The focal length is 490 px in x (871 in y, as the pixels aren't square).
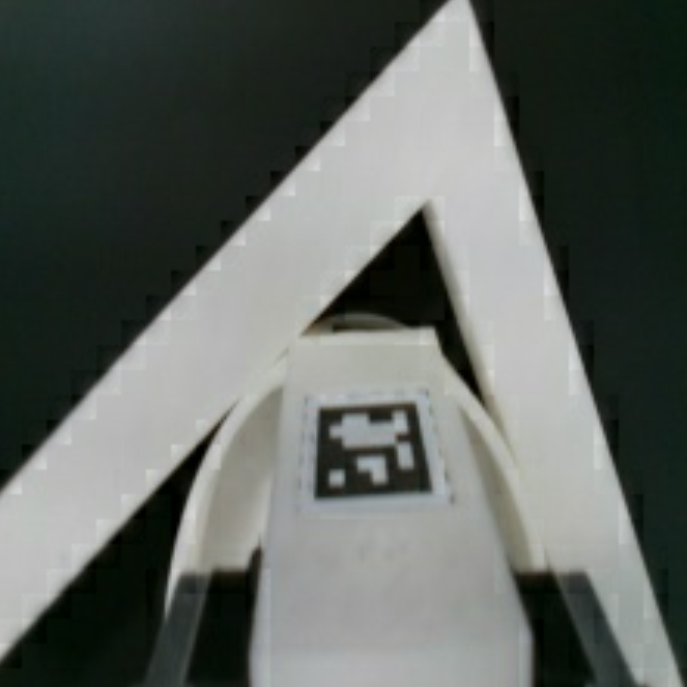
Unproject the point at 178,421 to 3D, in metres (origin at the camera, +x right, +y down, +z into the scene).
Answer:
(-0.041, 0.011, 0.124)

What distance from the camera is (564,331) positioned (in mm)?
118

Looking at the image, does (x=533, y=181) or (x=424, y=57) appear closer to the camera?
(x=424, y=57)

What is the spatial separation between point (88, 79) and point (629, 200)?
16.1 cm

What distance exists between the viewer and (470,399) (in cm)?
12.4

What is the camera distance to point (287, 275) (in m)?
0.120

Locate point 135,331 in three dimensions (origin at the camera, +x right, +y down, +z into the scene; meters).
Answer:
(-0.065, -0.002, 0.154)

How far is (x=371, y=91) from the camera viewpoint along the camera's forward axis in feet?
0.380

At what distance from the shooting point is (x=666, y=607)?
154 mm

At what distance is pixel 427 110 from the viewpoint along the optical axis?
0.115 m

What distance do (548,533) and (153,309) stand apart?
0.119 meters

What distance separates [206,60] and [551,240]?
0.107m

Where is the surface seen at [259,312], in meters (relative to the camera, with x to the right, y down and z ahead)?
(-0.021, -0.004, 0.121)

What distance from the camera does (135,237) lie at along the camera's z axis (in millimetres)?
151

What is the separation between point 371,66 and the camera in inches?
5.65

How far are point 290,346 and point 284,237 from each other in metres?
0.015

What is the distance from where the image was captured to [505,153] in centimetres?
11.5

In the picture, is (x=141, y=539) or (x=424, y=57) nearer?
(x=424, y=57)

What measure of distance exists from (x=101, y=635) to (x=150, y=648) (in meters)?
0.017

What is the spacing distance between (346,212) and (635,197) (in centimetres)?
8.9

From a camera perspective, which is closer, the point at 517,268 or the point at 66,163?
the point at 517,268
